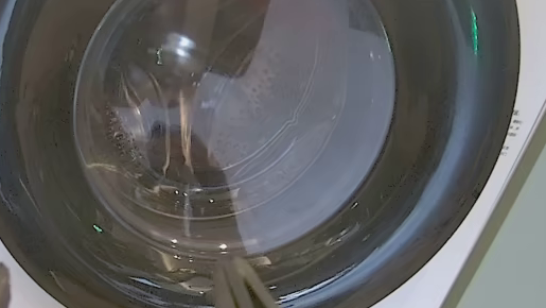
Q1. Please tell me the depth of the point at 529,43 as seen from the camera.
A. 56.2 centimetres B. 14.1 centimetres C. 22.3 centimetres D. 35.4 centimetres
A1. A. 56.2 centimetres

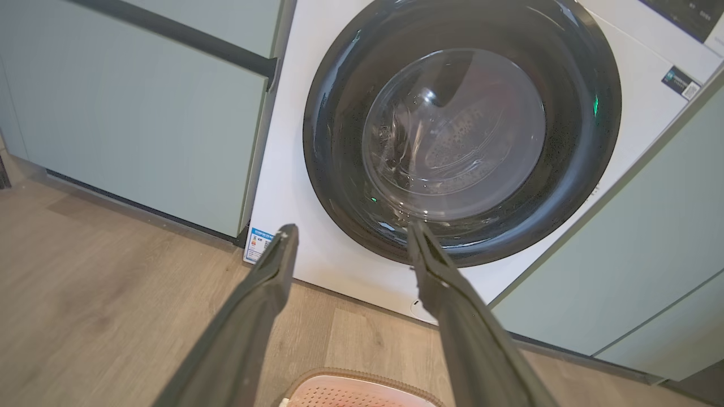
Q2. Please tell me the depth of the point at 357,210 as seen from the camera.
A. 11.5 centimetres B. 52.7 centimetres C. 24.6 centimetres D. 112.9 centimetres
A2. B. 52.7 centimetres

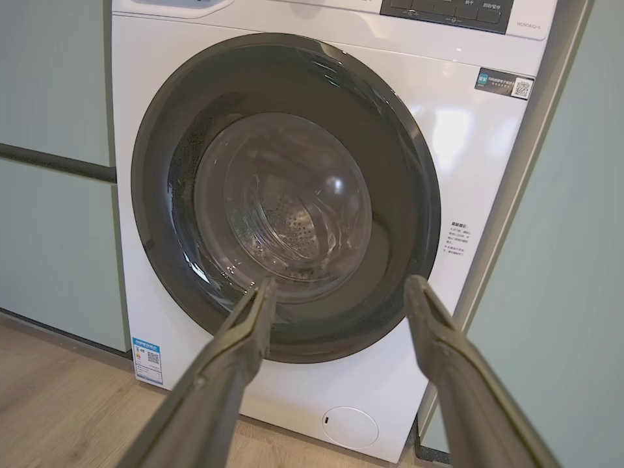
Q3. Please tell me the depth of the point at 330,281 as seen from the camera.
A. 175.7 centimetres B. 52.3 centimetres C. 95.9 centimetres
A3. B. 52.3 centimetres

